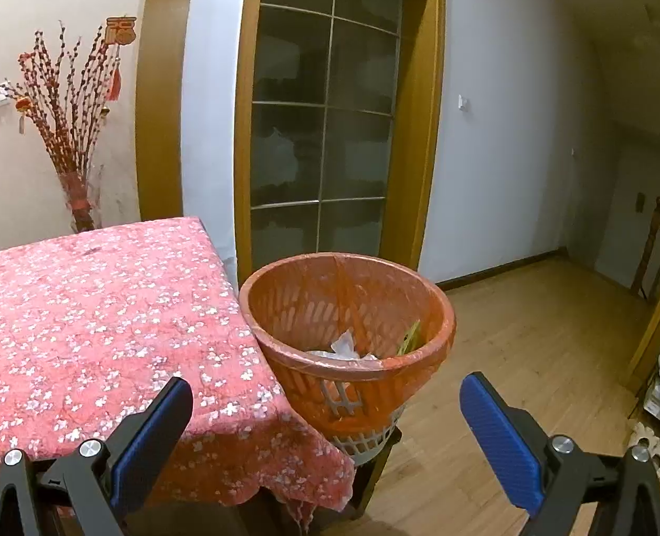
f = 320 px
Which has the larger distance to the camera, the wooden floor at (528, 342) or the green wrapper at (410, 336)?
The wooden floor
Estimate the distance between the camera and the round orange plastic basket at (350, 311).
0.56 metres
how far away is the spot at (351, 129) from the camera in this shot
1.61 metres
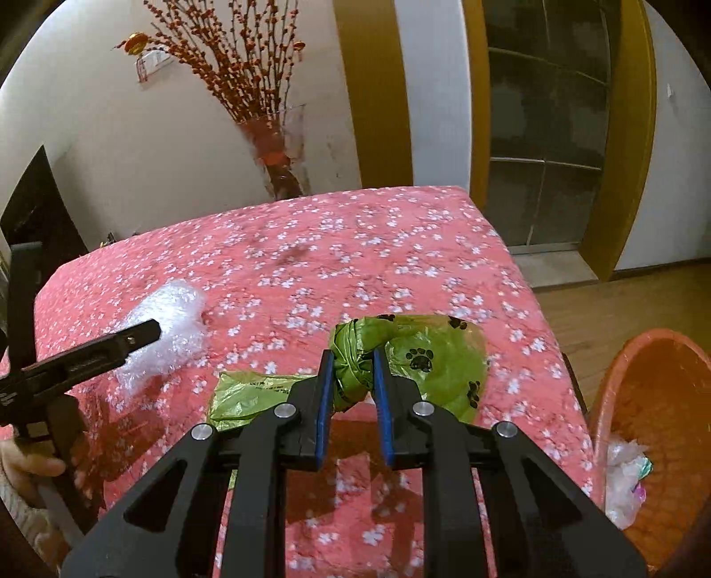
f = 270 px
Which has the larger distance to the camera, the spot at (440, 267) or the green paw-print bag at (413, 360)?
The spot at (440, 267)
Estimate the distance between the camera and the spot at (573, 207).
1.11 metres
how far away is the spot at (532, 327) from the camera in this shot
0.18 metres
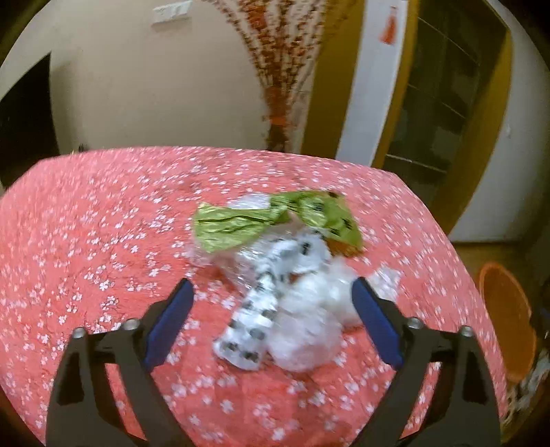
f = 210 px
Which has the larger distance to the camera, the white crumpled wrapper at (302, 319) or the spot at (440, 316)?
The spot at (440, 316)
Estimate the distance between the camera and the green wrapper at (275, 220).
0.20 metres
how far away is the spot at (280, 215) from the camera in this shot
0.20 metres
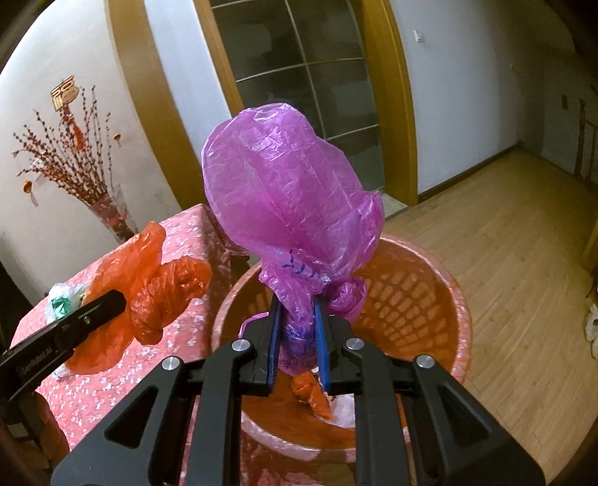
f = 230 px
Which has the larger distance to the camera, the spot at (436, 176) or the purple plastic bag at (292, 194)?
The spot at (436, 176)
Estimate the distance between the camera and the round orange-red trash basket at (460, 299).
0.18 metres
how far away is the orange bag at (157, 295) from the camera in this shot
0.14 metres
